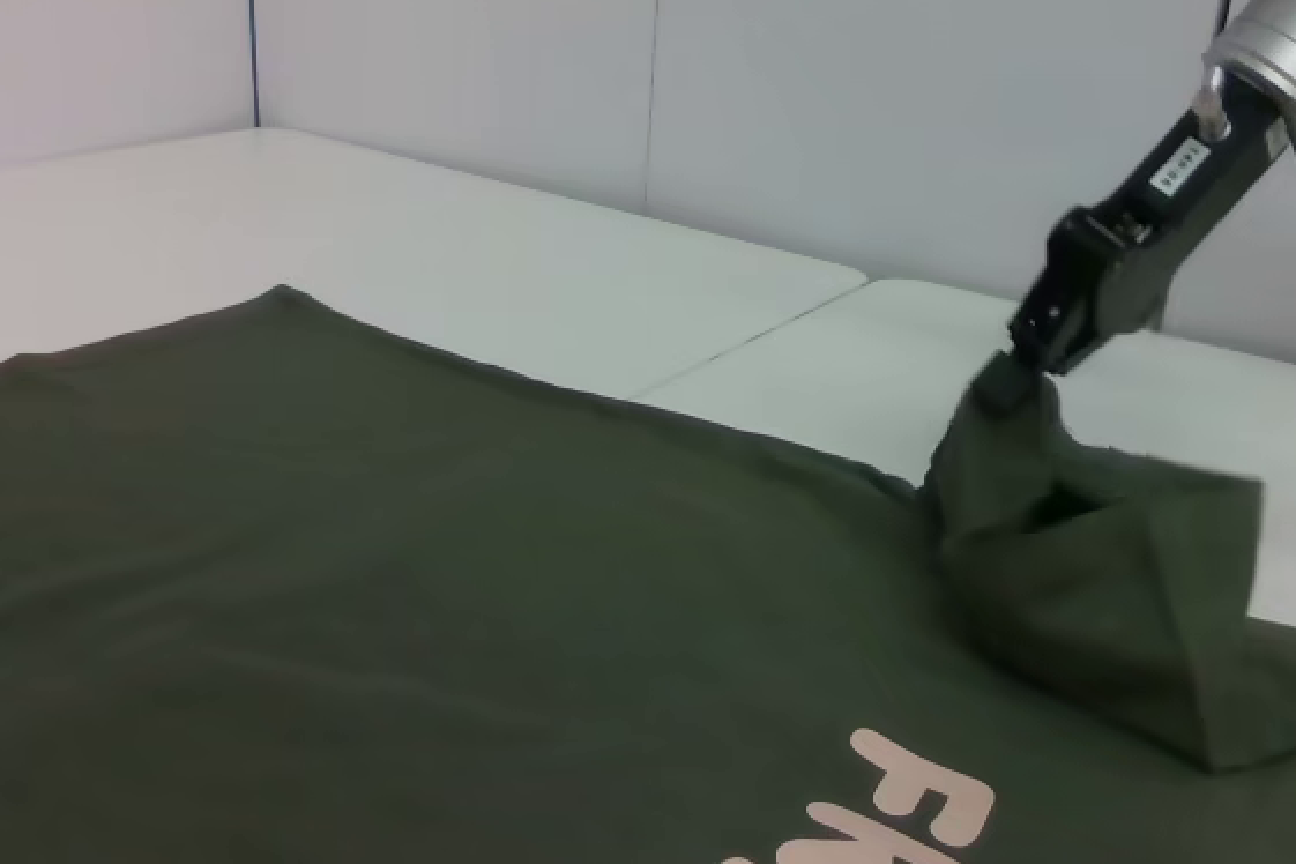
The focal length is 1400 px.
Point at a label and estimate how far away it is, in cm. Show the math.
Location: (1188, 160)
Opposite edges: (1159, 191), (1202, 143)
Span in pixels = sqrt((1202 - 1159)^2 + (191 - 143)^2) = 64 px
Actual span ≈ 2.1 cm
Depth = focal length * actual span / span in pixels = 1400 * 2.1 / 64 = 45.9 cm
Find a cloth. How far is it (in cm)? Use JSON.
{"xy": [366, 634], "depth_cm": 47.9}
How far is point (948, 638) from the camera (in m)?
0.50
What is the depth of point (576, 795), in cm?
40.7
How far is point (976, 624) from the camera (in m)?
0.51
